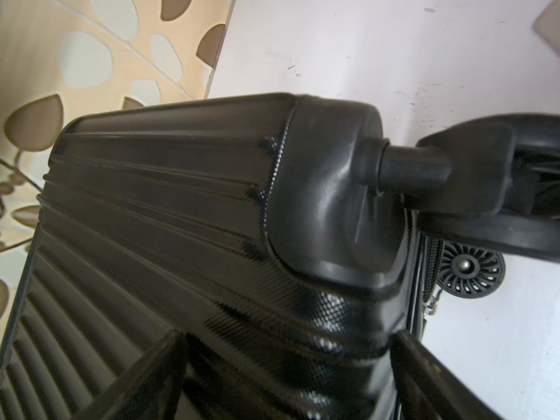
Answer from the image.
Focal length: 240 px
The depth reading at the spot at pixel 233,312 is 92mm.
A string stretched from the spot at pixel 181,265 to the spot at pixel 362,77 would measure 318mm.
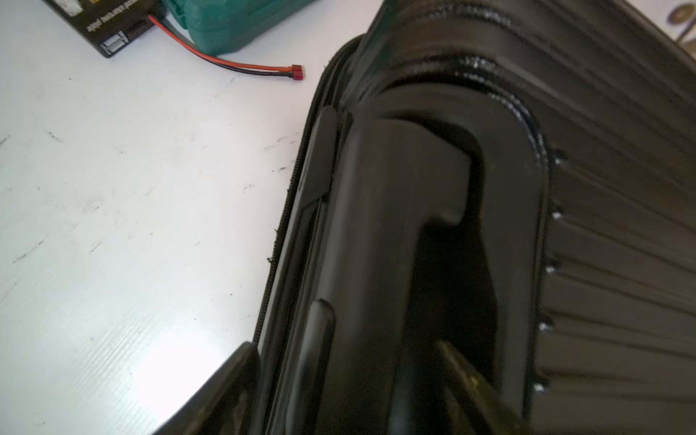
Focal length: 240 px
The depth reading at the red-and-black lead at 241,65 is 246mm.
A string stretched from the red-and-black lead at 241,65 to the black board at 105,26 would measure 103mm.
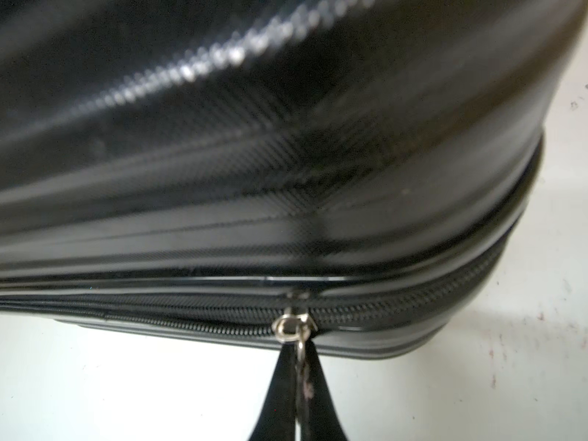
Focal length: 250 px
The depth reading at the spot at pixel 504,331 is 148mm.
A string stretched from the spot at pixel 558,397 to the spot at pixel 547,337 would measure 28mm.
